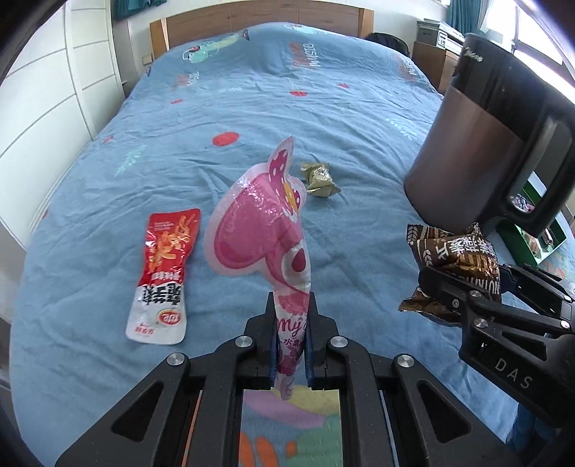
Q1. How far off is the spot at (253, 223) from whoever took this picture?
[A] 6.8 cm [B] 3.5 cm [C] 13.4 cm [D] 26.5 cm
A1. [A] 6.8 cm

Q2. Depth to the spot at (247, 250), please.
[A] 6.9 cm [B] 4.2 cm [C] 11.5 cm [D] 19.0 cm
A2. [A] 6.9 cm

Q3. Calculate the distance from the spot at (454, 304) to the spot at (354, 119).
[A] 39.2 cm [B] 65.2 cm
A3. [A] 39.2 cm

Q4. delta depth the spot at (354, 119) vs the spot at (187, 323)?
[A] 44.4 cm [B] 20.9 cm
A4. [B] 20.9 cm

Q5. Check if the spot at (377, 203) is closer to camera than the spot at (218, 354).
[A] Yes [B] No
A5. [B] No

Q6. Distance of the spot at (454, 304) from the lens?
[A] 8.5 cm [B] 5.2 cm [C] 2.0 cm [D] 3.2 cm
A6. [A] 8.5 cm

